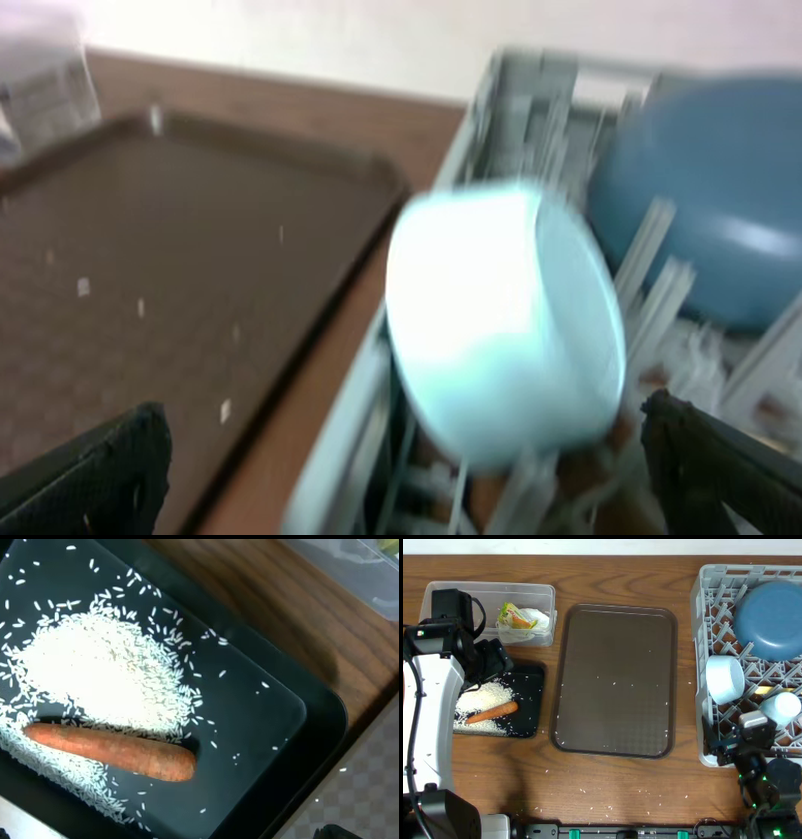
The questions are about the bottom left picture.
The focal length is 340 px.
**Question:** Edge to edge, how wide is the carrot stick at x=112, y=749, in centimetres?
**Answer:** 2.4 cm

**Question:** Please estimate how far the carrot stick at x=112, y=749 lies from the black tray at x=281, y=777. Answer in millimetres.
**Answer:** 128 mm

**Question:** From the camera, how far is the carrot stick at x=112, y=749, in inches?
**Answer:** 9.5 in

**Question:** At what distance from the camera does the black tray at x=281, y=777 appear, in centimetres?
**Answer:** 25.1 cm

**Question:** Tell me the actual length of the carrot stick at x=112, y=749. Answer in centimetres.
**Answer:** 13.0 cm

